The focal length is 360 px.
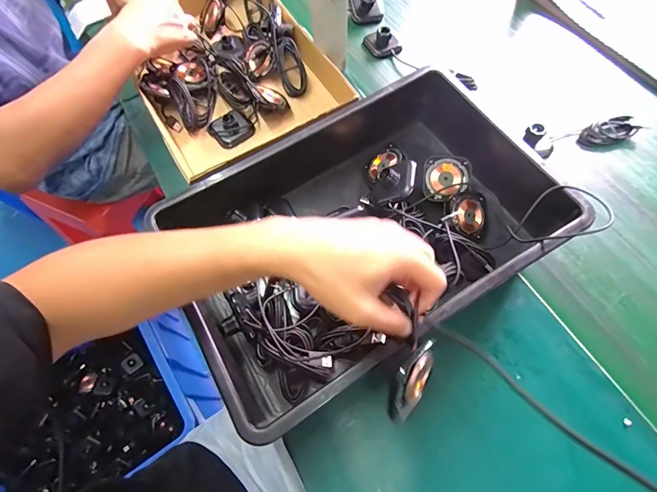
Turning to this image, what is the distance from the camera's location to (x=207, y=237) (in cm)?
26.7

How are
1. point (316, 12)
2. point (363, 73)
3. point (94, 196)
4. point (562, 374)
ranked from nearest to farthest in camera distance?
point (562, 374) → point (316, 12) → point (363, 73) → point (94, 196)

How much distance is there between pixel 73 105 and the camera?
1.482 feet

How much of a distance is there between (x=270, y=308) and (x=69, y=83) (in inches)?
14.55

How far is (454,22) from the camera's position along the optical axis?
686mm

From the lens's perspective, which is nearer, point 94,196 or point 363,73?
point 363,73

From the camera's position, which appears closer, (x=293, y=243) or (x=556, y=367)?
(x=293, y=243)

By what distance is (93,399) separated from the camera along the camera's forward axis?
102.1 cm

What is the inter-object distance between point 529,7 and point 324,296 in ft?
2.49

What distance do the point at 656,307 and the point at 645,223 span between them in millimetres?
122

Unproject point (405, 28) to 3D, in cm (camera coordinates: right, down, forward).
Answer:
(14.1, -39.8, 65.8)

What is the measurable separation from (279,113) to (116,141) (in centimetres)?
42.0

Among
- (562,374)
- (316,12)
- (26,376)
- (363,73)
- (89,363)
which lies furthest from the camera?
(89,363)

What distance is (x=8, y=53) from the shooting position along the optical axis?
0.55 meters

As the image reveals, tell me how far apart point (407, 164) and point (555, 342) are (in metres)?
0.27

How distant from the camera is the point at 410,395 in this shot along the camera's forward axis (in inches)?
11.71

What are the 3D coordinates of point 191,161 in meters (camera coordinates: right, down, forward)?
(-0.208, -0.129, 0.546)

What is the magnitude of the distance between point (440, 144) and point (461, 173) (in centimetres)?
8.8

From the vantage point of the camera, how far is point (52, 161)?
477 millimetres

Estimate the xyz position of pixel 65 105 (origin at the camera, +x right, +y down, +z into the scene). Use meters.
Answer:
(-0.324, -0.173, 0.444)

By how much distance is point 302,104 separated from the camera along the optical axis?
566 millimetres

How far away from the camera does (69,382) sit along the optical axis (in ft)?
3.32

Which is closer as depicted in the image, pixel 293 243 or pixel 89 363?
pixel 293 243
